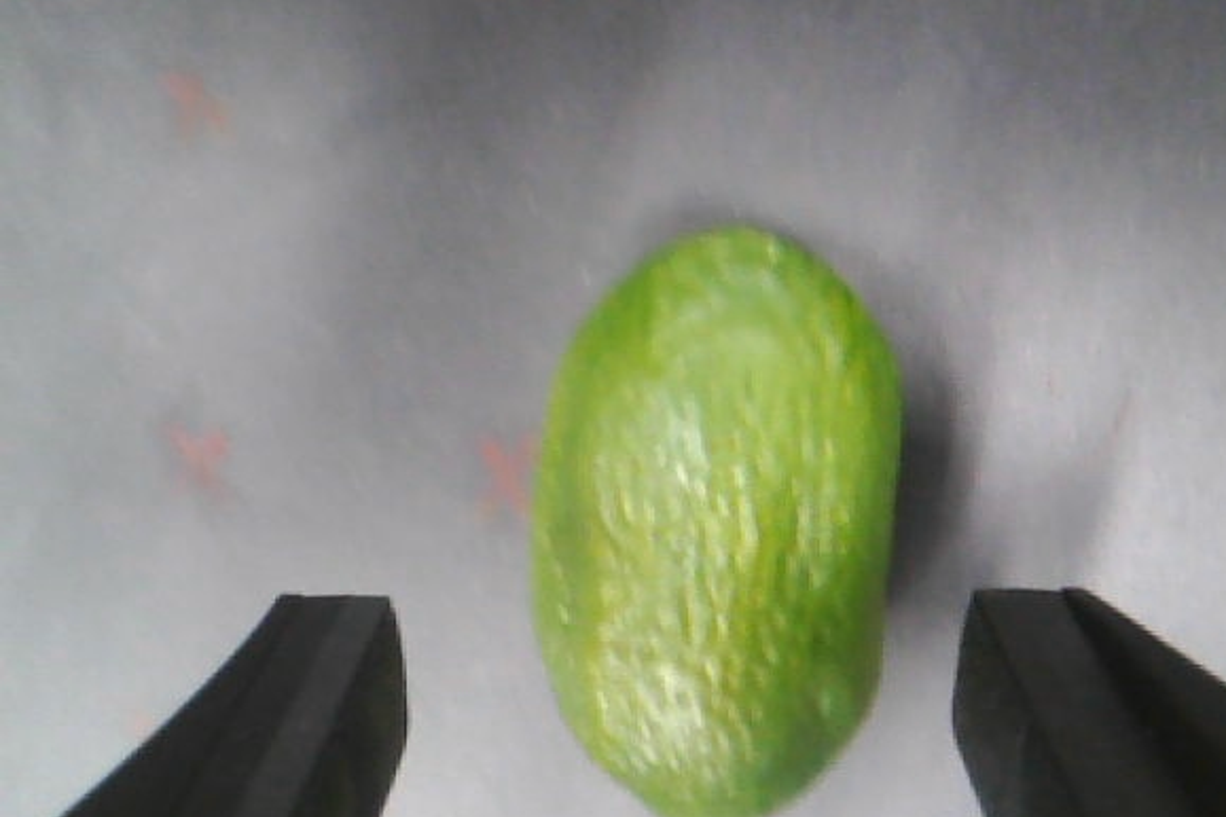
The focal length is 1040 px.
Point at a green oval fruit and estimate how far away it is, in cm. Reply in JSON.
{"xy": [712, 511], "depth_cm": 12.7}
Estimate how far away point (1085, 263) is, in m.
0.165
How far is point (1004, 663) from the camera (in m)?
0.105
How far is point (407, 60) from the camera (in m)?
0.173
